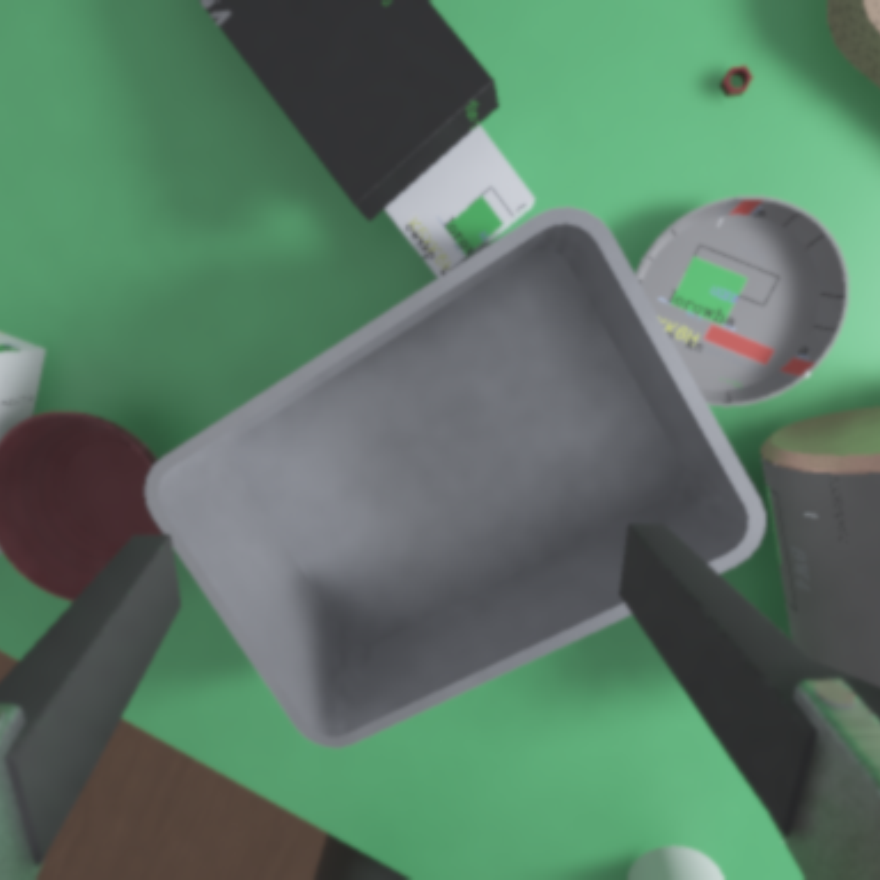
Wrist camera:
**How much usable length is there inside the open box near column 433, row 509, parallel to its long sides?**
185 millimeters.

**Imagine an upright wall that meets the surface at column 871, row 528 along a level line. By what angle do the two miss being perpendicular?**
34 degrees.

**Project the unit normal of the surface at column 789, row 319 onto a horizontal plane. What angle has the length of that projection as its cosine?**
90 degrees.

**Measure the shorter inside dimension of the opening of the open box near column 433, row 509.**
127 millimeters.

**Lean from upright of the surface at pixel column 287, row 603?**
0 degrees.

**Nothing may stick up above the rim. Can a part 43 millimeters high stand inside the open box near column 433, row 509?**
Yes.

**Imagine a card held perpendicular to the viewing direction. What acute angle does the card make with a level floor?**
12 degrees.

